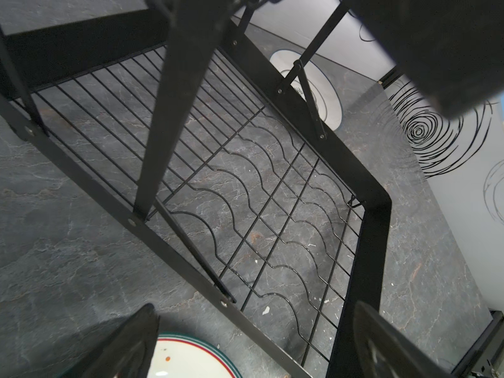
How far should the hand move laterally to line up with the dish rack at (163, 113)? Reply in plain English. Roughly 3.3 cm left.
how much do we translate the arm in the plane normal to the approach direction to target the striped plate at (186, 357)
Reply in plain English. 6.2 cm left and 11.7 cm down.
In the direction the gripper is pointing, how far off is the striped plate at (186, 357)? Reply in plain English. Roughly 4.1 cm.
In gripper-forward terms, how far away is the dish rack at (163, 113) from the tips? Reply in plain English. 1.5 cm more.
Measure how far the dish rack at (163, 113) sits above or below the gripper's centerline in the wrist view. Reply in plain English. The dish rack at (163, 113) is 7.7 cm up.
